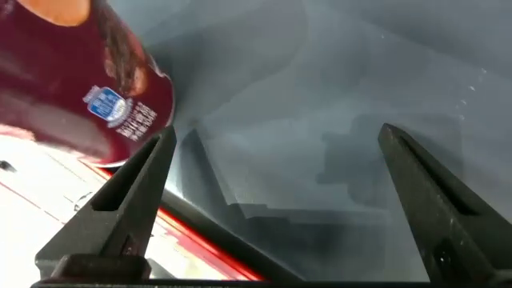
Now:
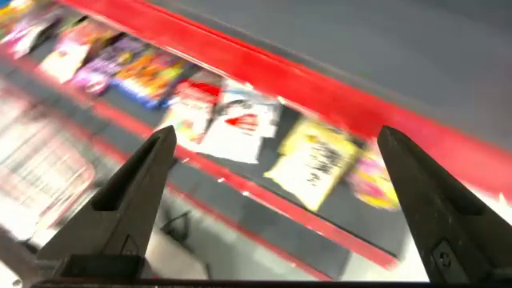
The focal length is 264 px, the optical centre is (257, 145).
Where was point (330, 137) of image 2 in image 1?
hidden
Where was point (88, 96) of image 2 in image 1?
hidden
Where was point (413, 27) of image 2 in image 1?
out of view
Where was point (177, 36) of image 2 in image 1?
hidden
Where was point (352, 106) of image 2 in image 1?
out of view
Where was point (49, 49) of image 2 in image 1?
hidden
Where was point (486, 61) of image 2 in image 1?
out of view
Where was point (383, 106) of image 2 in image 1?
out of view
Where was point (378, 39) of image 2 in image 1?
out of view
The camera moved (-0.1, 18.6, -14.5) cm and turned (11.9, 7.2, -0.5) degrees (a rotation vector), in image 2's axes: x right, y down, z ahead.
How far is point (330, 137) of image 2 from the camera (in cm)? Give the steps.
Match in image 1: hidden, so can't triangulate
Depth by eye ≈ 64.6 cm
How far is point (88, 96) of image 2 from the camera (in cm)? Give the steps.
Match in image 1: hidden, so can't triangulate
Depth by eye ≈ 72.4 cm
